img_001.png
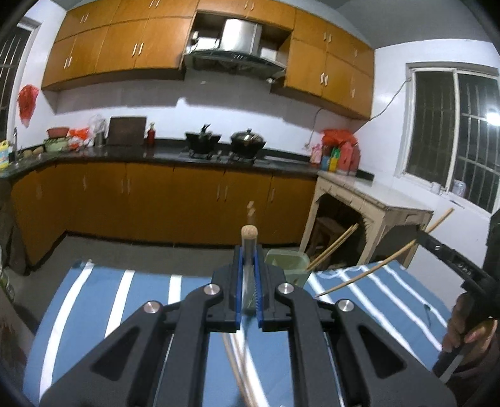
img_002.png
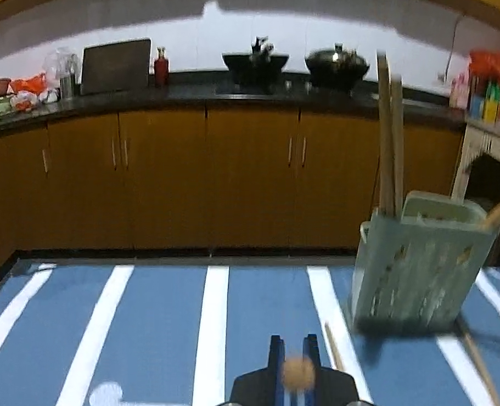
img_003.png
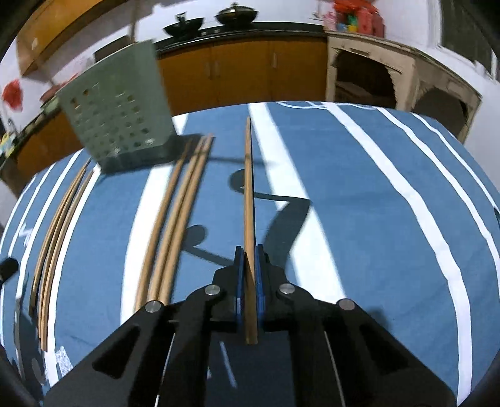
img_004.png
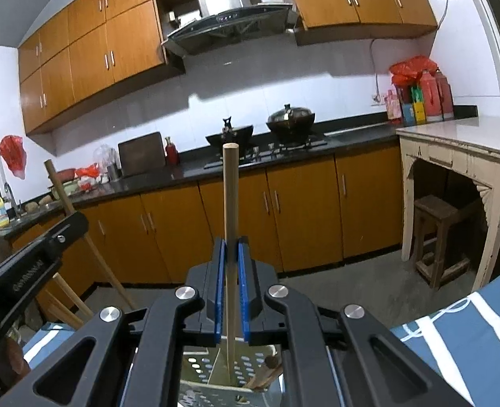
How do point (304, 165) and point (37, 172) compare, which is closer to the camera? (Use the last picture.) Closer: point (304, 165)
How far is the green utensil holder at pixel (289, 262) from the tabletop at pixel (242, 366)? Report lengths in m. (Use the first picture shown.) roughly 0.25 metres
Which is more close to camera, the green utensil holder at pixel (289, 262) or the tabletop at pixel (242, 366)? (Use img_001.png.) The tabletop is the nearer one.
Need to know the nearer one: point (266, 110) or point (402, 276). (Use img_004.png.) Point (402, 276) is closer to the camera.
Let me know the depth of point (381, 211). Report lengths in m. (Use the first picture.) That's 0.92 metres.
